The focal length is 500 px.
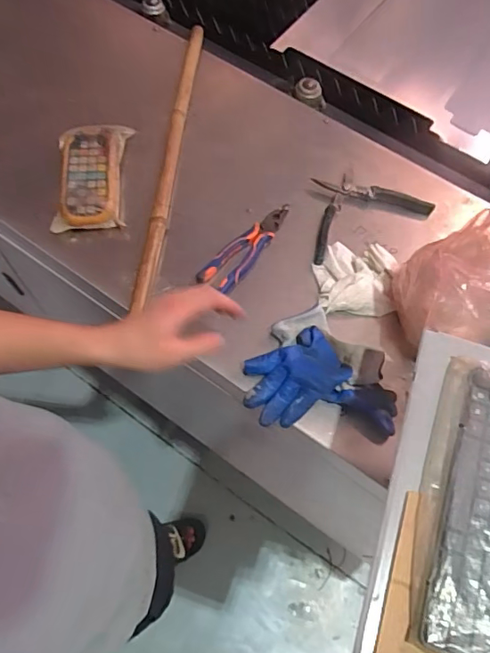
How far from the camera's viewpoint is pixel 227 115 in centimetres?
91.7

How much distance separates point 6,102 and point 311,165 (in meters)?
0.534

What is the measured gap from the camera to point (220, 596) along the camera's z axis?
1.345 m

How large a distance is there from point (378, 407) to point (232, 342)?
22.1 cm

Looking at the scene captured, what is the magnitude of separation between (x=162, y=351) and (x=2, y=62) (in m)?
0.713

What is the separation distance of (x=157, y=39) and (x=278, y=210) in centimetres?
44.6

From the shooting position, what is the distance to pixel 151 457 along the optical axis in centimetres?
147.8

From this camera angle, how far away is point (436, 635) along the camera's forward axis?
444mm

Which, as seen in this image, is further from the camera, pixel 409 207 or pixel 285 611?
pixel 285 611

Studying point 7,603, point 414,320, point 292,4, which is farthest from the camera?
point 292,4

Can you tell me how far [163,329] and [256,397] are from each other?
193 mm

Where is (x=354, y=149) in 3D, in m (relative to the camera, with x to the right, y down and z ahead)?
(0.188, -0.305, 0.868)

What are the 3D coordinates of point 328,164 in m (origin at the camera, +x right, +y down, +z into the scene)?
(0.141, -0.276, 0.855)

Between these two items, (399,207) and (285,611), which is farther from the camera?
(285,611)

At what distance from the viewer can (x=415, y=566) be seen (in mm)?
484

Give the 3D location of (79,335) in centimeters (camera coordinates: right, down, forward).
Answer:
(-17.8, 1.0, 54.1)

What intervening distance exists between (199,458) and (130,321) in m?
1.008

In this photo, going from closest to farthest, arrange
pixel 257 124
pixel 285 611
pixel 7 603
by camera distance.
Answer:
1. pixel 7 603
2. pixel 257 124
3. pixel 285 611

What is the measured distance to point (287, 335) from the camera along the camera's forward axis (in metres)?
0.714

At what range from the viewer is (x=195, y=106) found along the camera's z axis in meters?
0.918

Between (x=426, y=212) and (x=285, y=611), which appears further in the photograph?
(x=285, y=611)

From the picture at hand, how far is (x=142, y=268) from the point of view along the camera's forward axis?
0.738 metres

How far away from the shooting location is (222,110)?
0.921 metres
